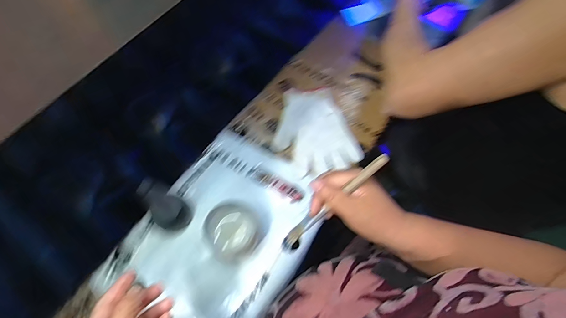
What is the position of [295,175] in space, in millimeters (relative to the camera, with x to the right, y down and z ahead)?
(22, 30, 587)

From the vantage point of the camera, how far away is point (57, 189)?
609mm

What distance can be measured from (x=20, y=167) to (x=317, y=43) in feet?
2.104

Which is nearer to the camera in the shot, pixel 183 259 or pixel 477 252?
pixel 477 252

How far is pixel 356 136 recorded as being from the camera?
62.6 centimetres

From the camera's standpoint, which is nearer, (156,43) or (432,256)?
(432,256)

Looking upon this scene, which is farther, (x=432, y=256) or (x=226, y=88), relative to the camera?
(x=226, y=88)

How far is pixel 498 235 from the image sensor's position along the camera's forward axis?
0.388 metres

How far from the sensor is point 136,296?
0.341 metres

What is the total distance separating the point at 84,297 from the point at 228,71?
19.72 inches

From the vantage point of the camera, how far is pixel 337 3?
86.7 cm

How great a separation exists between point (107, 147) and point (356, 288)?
0.539 meters

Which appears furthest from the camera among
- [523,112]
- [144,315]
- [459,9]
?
[459,9]

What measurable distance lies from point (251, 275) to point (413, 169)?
47.2cm

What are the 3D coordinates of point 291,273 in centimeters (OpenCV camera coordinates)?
(1.3, 18.2, 52.2)

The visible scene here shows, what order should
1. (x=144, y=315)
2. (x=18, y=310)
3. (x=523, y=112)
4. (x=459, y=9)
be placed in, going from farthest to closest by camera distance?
(x=459, y=9) > (x=18, y=310) > (x=523, y=112) > (x=144, y=315)

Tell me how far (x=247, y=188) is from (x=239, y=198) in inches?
0.94

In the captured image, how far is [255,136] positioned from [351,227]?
12.17 inches

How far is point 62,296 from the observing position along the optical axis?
572 millimetres

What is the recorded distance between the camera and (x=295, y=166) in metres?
0.594

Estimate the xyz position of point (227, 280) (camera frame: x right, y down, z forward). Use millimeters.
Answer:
(-86, 189, 511)

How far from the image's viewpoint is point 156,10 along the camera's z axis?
0.660 meters

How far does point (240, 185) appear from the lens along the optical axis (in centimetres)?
58.0
